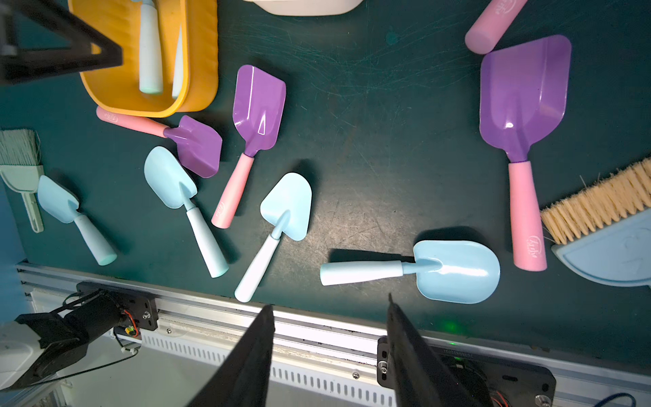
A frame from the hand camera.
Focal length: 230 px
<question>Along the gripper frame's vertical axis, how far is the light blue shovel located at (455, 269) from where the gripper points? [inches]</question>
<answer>down by 4.0 in</answer>
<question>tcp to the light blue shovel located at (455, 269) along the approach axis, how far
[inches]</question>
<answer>5.4 in</answer>
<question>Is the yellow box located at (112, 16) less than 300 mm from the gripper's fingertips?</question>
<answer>no</answer>
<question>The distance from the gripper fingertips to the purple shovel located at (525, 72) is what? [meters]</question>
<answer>0.264 m</answer>
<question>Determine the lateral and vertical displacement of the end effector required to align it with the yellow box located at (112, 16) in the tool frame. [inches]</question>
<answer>left by 11.0 in and up by 5.8 in</answer>
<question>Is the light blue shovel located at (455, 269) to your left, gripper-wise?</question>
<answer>no</answer>
